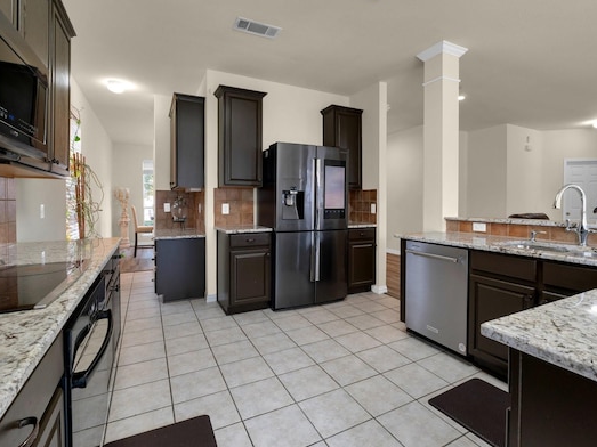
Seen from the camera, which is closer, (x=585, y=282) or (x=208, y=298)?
(x=585, y=282)

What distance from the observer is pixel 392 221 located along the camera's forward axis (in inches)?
294

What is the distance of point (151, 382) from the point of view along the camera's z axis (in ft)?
7.40

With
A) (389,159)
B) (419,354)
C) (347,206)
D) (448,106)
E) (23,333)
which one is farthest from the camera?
(389,159)

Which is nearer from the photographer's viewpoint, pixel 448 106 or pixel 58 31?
pixel 58 31

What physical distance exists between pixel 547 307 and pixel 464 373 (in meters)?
1.61

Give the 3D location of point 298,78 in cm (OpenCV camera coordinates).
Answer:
(1, -178, 400)

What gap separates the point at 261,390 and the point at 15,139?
71.1 inches

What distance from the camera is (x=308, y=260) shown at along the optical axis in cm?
370

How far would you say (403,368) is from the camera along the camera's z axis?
233 cm

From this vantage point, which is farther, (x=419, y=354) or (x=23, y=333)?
(x=419, y=354)

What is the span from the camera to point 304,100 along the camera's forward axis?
4.37 m

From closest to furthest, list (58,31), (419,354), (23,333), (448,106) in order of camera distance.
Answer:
(23,333) → (58,31) → (419,354) → (448,106)

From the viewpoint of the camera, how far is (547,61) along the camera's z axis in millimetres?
3353

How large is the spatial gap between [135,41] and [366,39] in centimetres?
220

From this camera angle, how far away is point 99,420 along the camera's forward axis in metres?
1.52

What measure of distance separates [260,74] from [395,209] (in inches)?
181

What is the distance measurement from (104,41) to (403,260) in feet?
11.4

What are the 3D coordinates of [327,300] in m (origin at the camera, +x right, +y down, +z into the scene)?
(0.34, 0.89, 3.82)

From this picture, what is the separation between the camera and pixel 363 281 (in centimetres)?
419

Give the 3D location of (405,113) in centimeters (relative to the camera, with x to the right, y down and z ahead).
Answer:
(191, -195, 568)

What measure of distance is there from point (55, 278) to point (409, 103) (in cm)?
502

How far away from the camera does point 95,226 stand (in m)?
5.63
